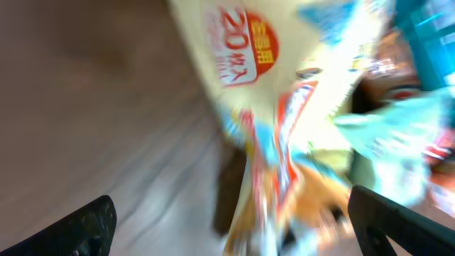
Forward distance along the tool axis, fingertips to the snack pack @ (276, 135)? 0.065 meters.
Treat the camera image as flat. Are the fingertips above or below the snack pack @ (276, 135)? Below.
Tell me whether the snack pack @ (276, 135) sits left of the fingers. No.
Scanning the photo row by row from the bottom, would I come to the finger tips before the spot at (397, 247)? No.
